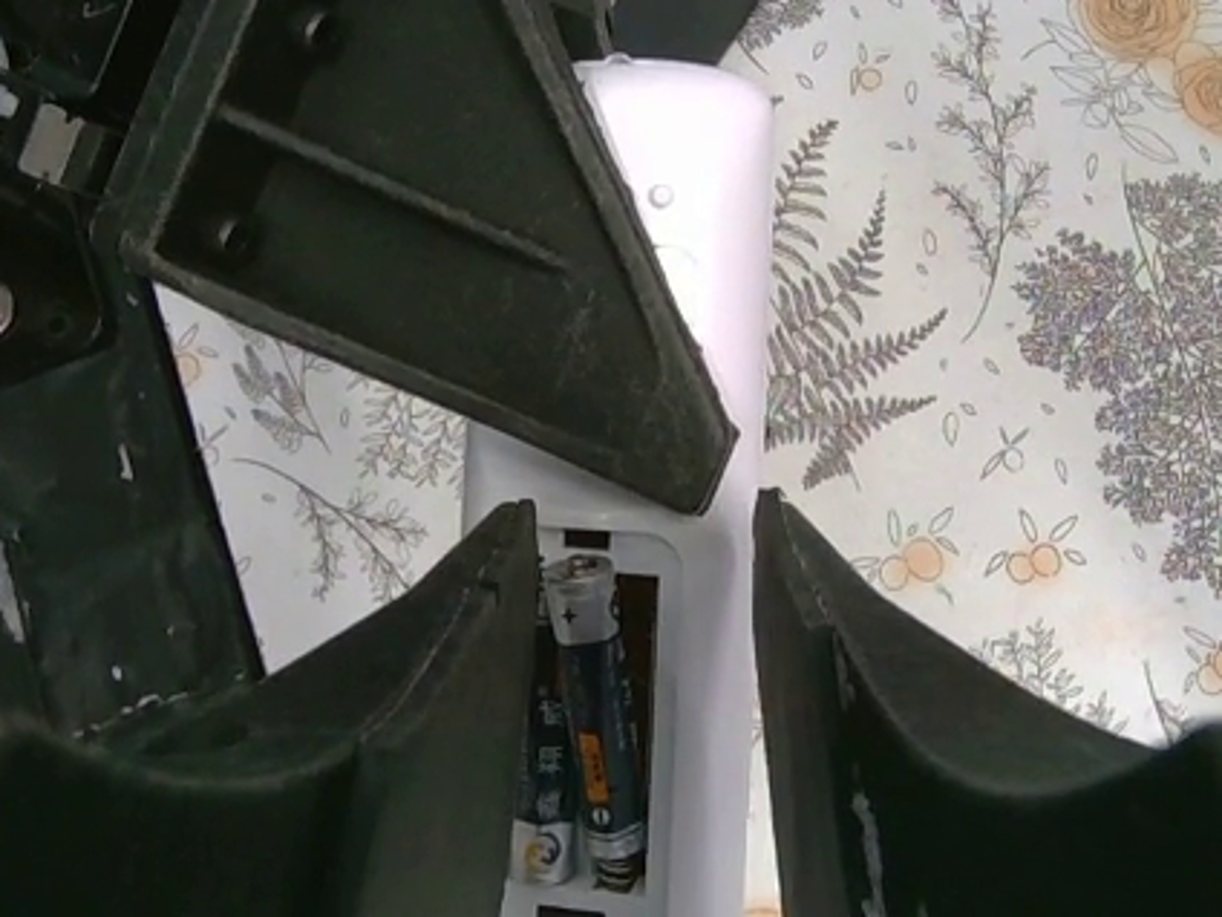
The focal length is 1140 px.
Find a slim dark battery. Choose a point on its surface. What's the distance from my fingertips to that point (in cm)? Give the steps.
Where the fingertips would meet: pixel (644, 527), depth: about 14.9 cm
Slim dark battery: pixel (580, 583), depth: about 15.6 cm
Forward = object depth - fingertip depth = 15.6 - 14.9 = 0.7 cm
Right of the fingertips: about -0.9 cm
Down from the fingertips: about 0.9 cm
Distance = sqrt(forward^2 + right^2 + down^2) = sqrt(0.7^2 + (-0.9)^2 + 0.9^2) = 1.5 cm
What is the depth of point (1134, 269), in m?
0.36
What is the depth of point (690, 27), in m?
0.37
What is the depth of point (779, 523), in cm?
13.5
